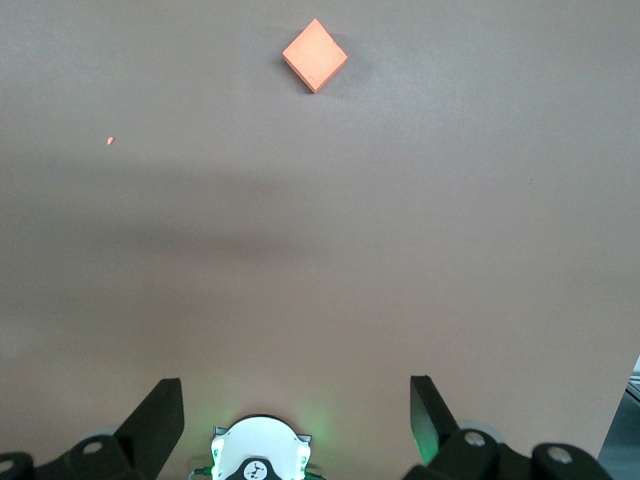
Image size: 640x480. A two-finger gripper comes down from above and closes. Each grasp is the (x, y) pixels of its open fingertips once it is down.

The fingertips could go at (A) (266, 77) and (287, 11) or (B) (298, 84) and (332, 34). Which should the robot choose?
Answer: B

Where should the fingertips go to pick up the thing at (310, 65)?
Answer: [[293, 81], [336, 37]]

